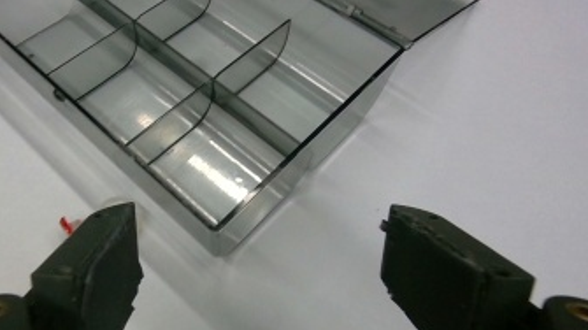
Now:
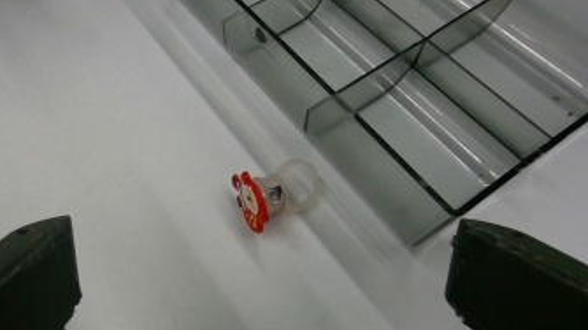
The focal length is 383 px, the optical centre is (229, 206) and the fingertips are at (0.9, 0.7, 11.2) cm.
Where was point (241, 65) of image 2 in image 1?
[67, 118]
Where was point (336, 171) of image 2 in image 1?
[153, 201]
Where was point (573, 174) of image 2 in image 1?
[347, 173]
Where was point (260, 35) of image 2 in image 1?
[60, 97]
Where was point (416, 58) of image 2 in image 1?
[213, 94]
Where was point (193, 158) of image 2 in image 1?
[28, 208]
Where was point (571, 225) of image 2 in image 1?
[348, 214]
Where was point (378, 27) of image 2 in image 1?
[181, 70]
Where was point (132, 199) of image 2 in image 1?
out of view
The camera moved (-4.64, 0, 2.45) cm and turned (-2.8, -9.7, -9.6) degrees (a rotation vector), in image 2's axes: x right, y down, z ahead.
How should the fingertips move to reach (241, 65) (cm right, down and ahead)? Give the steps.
Same point in image 1: (67, 118)
Lens distortion: small
Without the rotation = (67, 118) rotated by (2.8, 9.7, 9.6) degrees = (155, 83)
Shift in x = 155 - 241 = -86 px
Pixels from centre = 155 - 229 = -74 px
Depth = (focal length * move right - pixels from centre * move ahead) / shift = (383 * (-4.64) - (-74) * 2.45) / (-86) = (-1777.12 - (-181.3)) / (-86) = -1595.82 / (-86) = 18.6 cm
Right of the camera = (x - centre x) * depth / focal length = (241 - 229) * 18.6 / 383 = 0.6 cm
Down from the camera = (y - centre y) * depth / focal length = (65 - 206) * 18.6 / 383 = -6.8 cm
From the fingertips = (right, down, depth) - fingertips = (0.6, -6.8, 18.6) - (0.9, 0.7, 11.2) = (-0.3, -7.5, 7.4) cm
Between the fingers? no
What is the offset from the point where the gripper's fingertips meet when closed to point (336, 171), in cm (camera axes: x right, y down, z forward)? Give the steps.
Same point in image 1: (153, 201)
Lens distortion: small
Without the rotation = (153, 201) rotated by (2.8, 9.7, 9.6) degrees = (222, 176)
Shift in x = 222 - 336 = -114 px
Pixels from centre = 222 - 229 = -7 px
Depth = (focal length * move right - pixels from centre * move ahead) / shift = (383 * (-4.64) - (-7) * 2.45) / (-114) = (-1777.12 - (-17.15)) / (-114) = -1759.97 / (-114) = 15.4 cm
Right of the camera = (x - centre x) * depth / focal length = (336 - 229) * 15.4 / 383 = 4.3 cm
Down from the camera = (y - centre y) * depth / focal length = (171 - 206) * 15.4 / 383 = -1.4 cm
From the fingertips = (right, down, depth) - fingertips = (4.3, -1.4, 15.4) - (0.9, 0.7, 11.2) = (3.4, -2.1, 4.2) cm
Between the fingers? no
